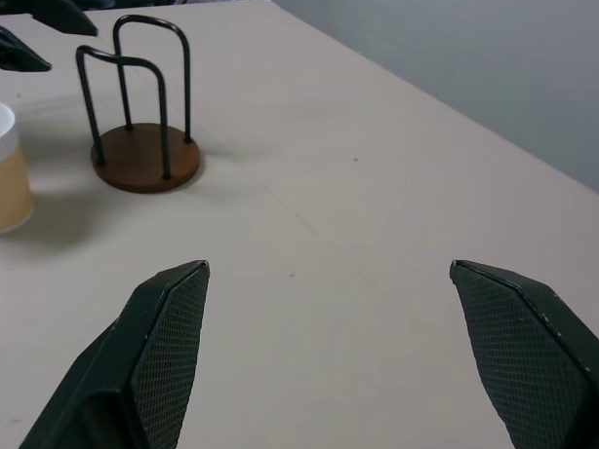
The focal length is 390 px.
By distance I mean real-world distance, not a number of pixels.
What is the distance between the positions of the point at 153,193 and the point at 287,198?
0.415 feet

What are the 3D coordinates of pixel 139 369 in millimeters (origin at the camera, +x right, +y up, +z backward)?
(-25, -23, -60)

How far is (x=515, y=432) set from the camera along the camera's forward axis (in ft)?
0.248

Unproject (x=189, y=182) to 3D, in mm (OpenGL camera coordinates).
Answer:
(-107, 41, -373)

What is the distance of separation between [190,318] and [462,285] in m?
0.068

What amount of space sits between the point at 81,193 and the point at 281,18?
60.3 centimetres

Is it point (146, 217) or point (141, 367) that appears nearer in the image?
point (141, 367)

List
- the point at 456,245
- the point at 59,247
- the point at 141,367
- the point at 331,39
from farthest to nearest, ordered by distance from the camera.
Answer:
the point at 331,39 → the point at 456,245 → the point at 59,247 → the point at 141,367

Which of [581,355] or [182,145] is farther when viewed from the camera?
[182,145]

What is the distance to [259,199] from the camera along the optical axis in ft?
1.229

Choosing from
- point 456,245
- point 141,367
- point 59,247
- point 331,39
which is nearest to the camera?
point 141,367

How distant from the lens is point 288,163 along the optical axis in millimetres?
424

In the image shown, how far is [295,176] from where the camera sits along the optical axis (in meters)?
0.409

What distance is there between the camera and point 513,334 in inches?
3.01

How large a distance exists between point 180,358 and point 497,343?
0.218 feet

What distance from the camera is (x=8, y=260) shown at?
276mm

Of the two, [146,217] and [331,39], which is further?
[331,39]

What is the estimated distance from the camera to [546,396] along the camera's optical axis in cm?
6.7

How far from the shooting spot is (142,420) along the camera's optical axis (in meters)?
0.061

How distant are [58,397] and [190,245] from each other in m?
0.268

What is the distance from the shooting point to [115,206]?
33.3 cm

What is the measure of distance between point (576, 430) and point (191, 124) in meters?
0.437

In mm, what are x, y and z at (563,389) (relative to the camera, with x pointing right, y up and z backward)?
(43, -27, -63)
